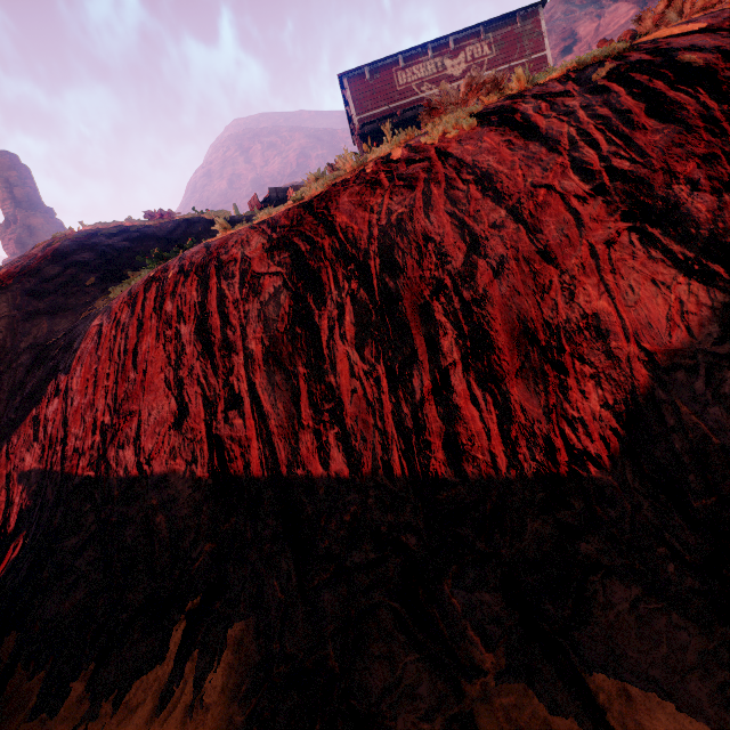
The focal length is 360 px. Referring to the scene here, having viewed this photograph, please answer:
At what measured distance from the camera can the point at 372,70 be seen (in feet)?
61.1

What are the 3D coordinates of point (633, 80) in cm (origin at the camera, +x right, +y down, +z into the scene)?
(293, -311, 399)

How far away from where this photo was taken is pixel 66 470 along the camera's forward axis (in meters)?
5.31

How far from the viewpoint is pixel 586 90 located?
4219 millimetres

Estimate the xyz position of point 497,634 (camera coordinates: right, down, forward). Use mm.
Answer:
(933, 1894, 2562)

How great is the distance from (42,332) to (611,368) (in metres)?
11.0

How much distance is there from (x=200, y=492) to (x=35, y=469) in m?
4.06

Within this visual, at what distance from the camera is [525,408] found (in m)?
3.19

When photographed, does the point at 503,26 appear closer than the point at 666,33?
No

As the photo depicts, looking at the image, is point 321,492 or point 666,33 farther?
point 666,33

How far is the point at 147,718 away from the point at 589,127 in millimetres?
6783

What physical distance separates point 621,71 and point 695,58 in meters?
0.66

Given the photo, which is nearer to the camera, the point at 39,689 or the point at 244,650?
the point at 244,650

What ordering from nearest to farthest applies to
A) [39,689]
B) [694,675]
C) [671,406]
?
[694,675] → [671,406] → [39,689]

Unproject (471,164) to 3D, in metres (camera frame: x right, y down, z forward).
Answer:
(1.20, -2.24, 4.09)

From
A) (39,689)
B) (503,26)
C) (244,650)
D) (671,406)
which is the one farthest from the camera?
(503,26)

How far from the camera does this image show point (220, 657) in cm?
311

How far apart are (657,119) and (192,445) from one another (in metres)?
5.98

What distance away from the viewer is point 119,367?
534 cm

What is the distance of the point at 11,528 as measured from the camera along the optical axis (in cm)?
580

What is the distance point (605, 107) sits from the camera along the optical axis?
389 cm

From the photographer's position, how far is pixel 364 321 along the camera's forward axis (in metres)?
3.82

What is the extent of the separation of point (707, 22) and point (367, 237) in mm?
4770
